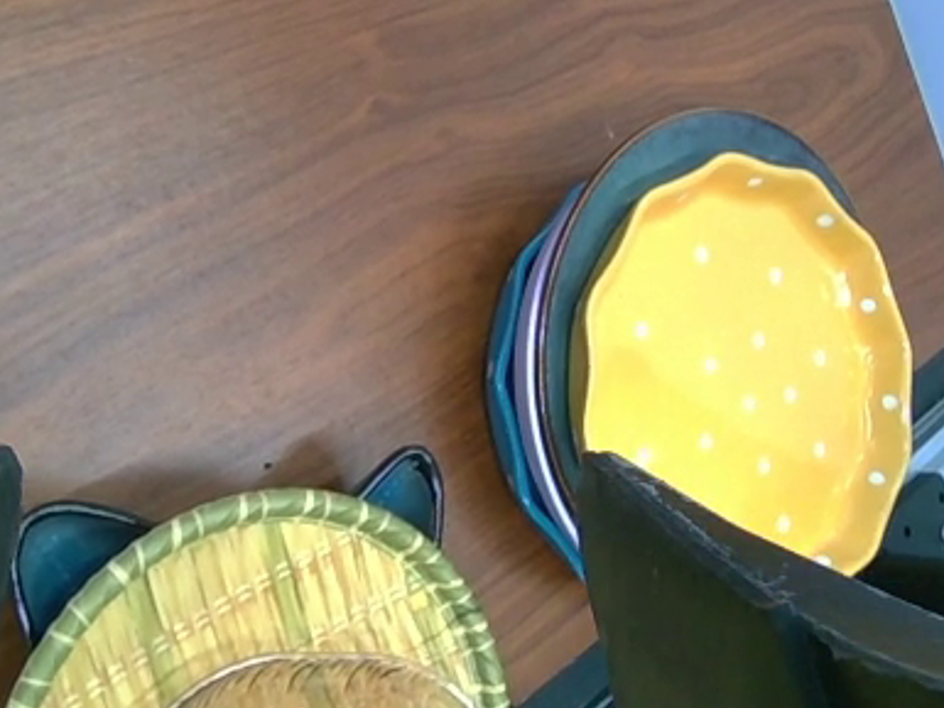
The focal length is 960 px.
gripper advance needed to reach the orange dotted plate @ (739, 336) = 18 cm.
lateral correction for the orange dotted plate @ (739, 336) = Right.
